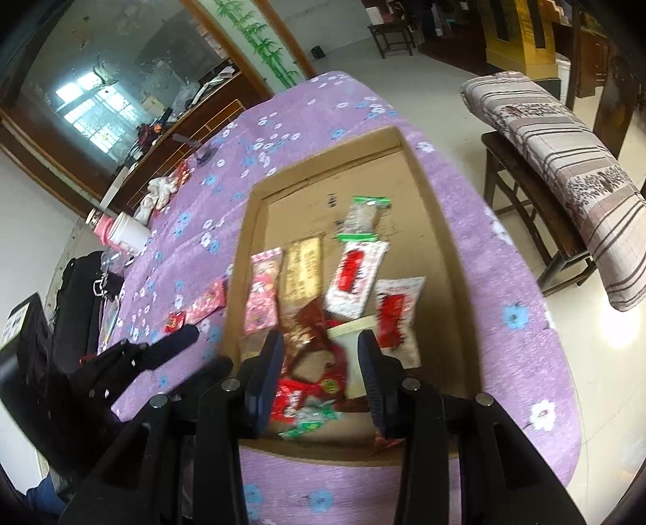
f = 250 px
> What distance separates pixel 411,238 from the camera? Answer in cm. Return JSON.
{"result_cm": 20.9}
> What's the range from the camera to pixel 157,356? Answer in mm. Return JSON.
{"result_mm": 151}
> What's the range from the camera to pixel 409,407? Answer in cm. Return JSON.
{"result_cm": 7.1}
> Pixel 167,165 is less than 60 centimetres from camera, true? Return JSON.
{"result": false}
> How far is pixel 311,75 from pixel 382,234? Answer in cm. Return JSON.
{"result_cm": 123.8}
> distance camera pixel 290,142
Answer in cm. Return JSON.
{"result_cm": 40.5}
